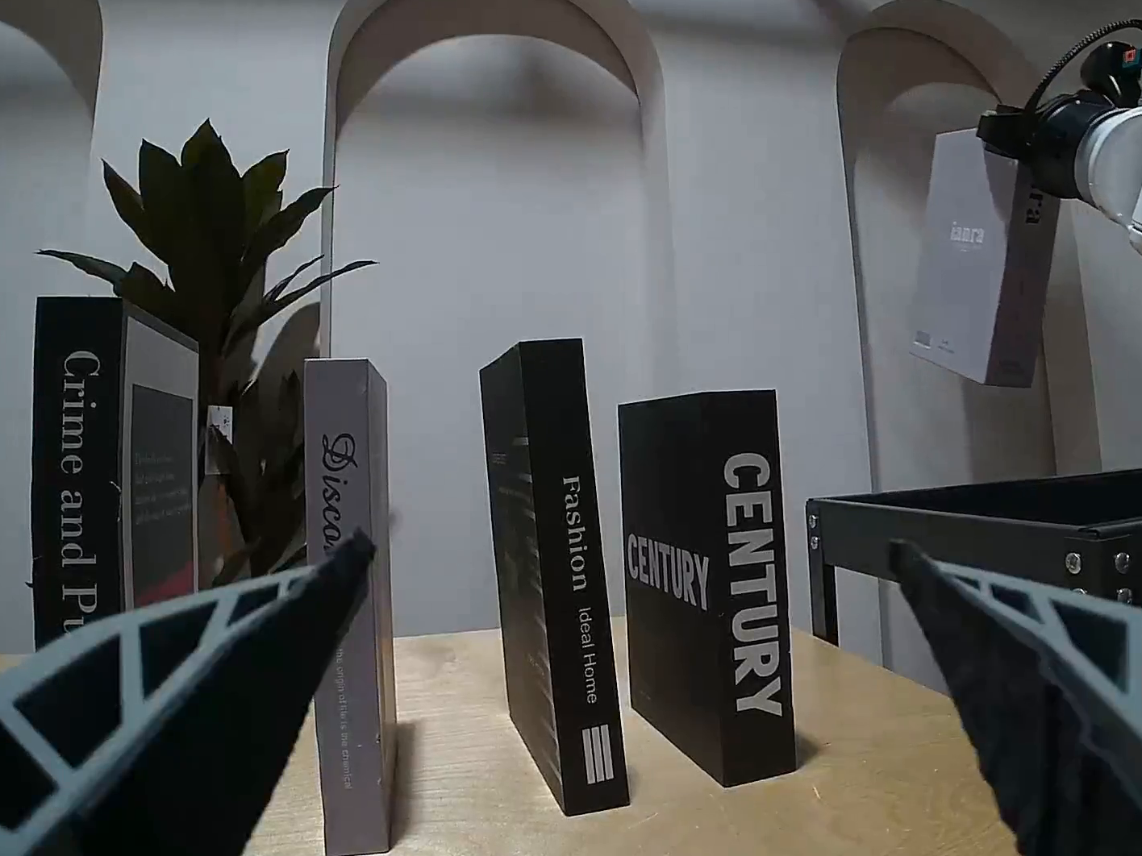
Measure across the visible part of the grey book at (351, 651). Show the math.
Real size ~ 23.9 cm
Endpoints: (343, 358), (358, 855)
Size in the image = sqrt((358 - 343)**2 + (855 - 358)**2) = 497 px
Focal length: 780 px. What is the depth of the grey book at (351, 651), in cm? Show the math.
Distance = focal length * real size / size in the image = 780 * 23.9 / 497 = 37.5 cm
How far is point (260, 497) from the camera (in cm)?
143.7
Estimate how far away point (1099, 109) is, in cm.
50.8
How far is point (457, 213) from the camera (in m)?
1.928
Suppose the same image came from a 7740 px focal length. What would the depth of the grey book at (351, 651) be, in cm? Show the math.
Distance = focal length * real size / size in the image = 7740 * 23.9 / 497 = 372.2 cm
